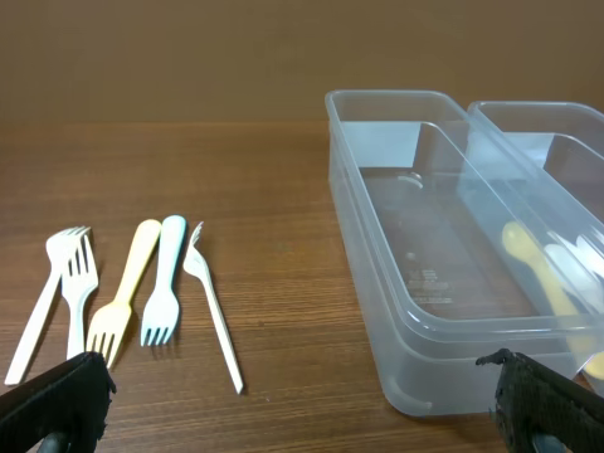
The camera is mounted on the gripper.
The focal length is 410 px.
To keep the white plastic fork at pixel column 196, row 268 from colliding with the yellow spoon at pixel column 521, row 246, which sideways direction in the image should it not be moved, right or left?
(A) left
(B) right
B

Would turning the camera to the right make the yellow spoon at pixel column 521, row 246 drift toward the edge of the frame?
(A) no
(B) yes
A

